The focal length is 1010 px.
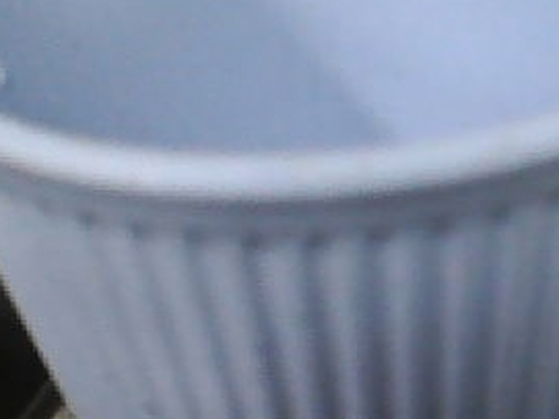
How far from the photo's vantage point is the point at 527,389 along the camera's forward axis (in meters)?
0.08

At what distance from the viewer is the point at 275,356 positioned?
7.3 cm

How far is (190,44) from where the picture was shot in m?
0.13

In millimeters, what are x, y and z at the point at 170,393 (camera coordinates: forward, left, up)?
(81, 9, -15)

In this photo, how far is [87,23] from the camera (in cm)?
11.6

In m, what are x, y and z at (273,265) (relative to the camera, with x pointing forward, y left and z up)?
(0.067, 0.000, -0.004)

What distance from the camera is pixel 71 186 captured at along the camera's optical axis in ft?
0.22

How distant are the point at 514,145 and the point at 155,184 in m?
0.02

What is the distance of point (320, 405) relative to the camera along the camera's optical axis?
0.08 metres

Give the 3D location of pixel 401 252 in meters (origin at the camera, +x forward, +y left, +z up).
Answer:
(0.066, -0.008, -0.003)

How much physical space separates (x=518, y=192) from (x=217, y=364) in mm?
26

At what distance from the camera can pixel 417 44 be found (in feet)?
0.44

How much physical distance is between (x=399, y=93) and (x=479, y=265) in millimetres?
74

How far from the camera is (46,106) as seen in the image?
10.9 centimetres

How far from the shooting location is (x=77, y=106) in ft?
0.38

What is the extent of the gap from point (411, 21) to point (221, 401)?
0.232 feet
